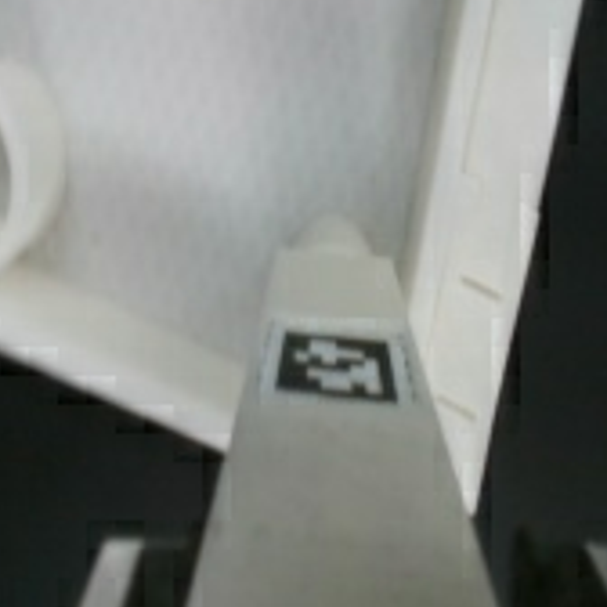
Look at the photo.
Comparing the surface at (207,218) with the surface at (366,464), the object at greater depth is the surface at (207,218).
